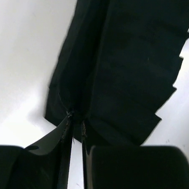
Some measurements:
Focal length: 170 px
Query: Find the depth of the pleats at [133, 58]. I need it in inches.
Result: Somewhere near 12.3 inches.
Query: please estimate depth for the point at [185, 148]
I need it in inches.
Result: Approximately 14.0 inches.
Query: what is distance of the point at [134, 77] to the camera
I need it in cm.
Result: Looks like 31.5 centimetres.
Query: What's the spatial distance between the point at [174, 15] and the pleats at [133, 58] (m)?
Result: Around 0.121 metres, point to point.
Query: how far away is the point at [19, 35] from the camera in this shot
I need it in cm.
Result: Approximately 28.6 centimetres.
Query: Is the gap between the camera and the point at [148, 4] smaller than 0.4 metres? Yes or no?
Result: Yes
